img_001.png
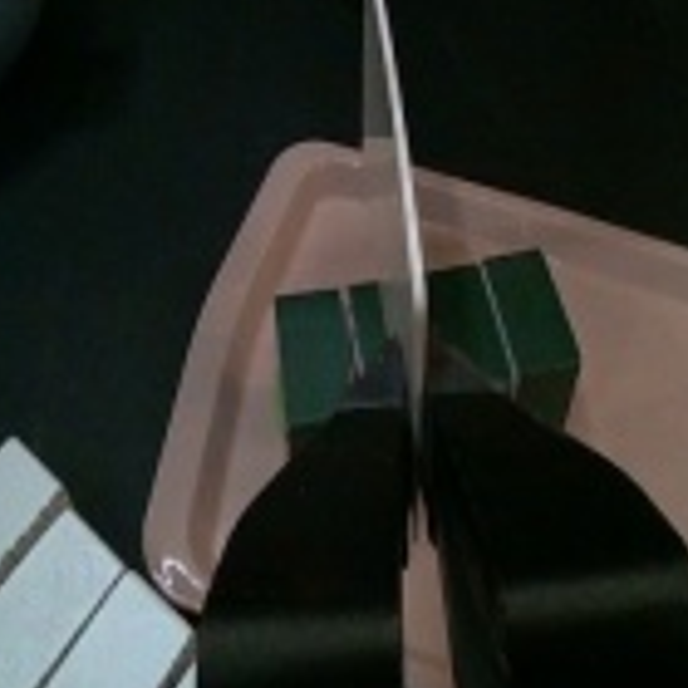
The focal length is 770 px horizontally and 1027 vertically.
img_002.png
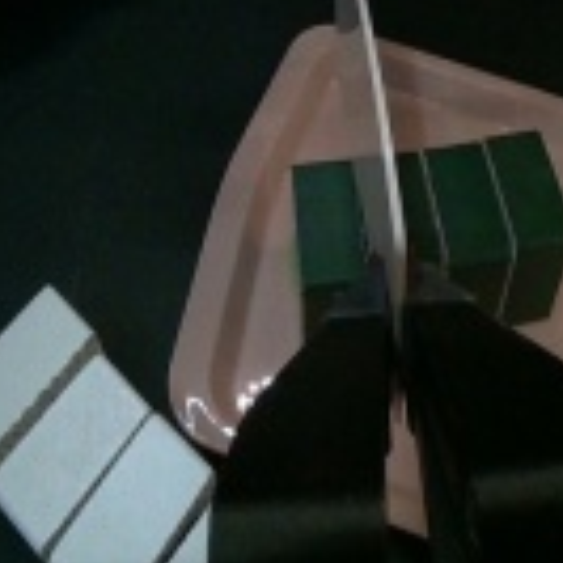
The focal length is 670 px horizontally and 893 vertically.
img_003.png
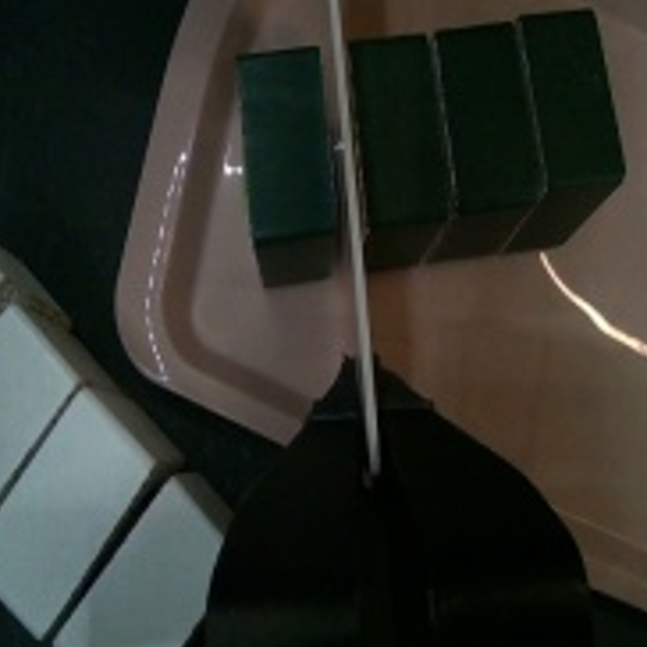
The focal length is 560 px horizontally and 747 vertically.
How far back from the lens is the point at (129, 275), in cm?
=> 15.5 cm
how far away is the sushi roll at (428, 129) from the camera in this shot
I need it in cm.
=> 13.2 cm
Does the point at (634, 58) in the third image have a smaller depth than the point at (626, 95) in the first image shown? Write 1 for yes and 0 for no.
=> 1
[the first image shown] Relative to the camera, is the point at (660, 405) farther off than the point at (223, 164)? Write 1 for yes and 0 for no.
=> 0
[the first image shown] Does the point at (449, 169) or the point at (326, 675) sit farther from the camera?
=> the point at (449, 169)
